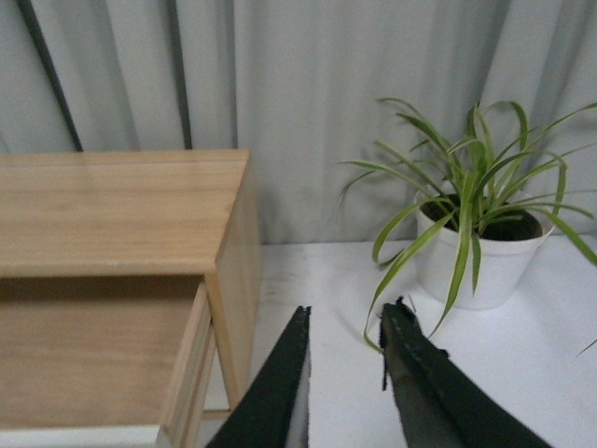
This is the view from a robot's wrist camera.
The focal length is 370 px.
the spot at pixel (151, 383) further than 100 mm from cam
yep
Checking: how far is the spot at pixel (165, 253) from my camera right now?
295 mm
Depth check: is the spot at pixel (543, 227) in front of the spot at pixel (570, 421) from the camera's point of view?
nope
